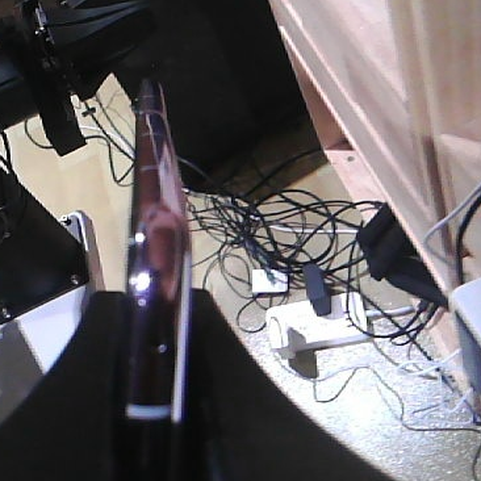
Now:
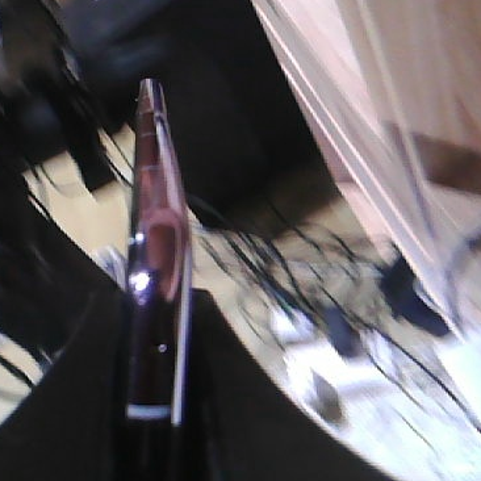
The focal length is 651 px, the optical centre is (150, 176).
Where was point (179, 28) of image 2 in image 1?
out of view
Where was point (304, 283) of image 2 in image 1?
[284, 244]
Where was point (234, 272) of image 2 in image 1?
[216, 233]
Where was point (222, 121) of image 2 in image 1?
[212, 81]
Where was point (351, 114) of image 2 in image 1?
[363, 67]
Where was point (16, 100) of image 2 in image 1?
moved
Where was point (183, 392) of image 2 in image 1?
on the gripper
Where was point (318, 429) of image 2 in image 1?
on the gripper
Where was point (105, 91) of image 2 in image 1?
moved
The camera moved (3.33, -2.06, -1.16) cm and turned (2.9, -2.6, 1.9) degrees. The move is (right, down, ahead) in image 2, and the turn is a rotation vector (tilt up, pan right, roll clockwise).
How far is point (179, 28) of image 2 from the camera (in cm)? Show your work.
Same point in image 1: out of view, so can't triangulate
Depth ≈ 126.1 cm
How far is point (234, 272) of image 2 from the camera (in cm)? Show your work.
Same point in image 1: (216, 233)
Lens distortion: small
Without the rotation = (216, 233) rotated by (-2.9, 2.6, -1.9) degrees = (249, 264)
Disparity in x = 249 - 234 = 15 px
Pixels from centre = 249 - 150 = 99 px
Depth = (focal length × move right - pixels from centre × move ahead) / disparity = (651 × 3.33 - 99 × (-1.16)) / 15 = (2167.83 - (-114.84)) / 15 = 2282.67 / 15 = 152.2 cm
